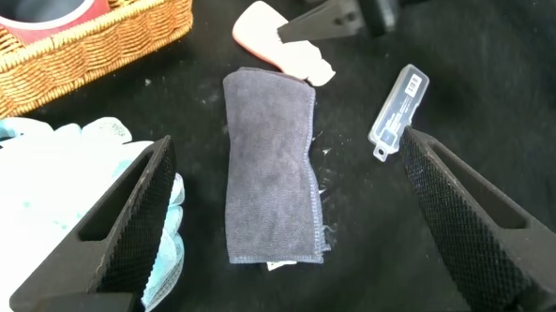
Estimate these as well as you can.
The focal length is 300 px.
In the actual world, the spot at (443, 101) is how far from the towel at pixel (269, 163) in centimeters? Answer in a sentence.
The distance is about 27.2 cm.
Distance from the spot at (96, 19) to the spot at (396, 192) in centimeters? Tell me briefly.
roughly 32.5 cm
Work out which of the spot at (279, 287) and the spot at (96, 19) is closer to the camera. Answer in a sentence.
The nearer one is the spot at (96, 19).
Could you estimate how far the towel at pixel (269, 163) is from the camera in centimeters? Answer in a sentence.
I'd estimate 27.3 cm.
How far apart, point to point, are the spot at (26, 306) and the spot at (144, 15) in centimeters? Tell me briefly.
Roughly 25.3 cm.
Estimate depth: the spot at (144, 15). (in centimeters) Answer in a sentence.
The depth is 25.2 cm.
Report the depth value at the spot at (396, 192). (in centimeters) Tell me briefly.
Somewhere near 33.9 cm.
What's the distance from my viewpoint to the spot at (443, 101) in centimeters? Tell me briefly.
40.5 cm or so.
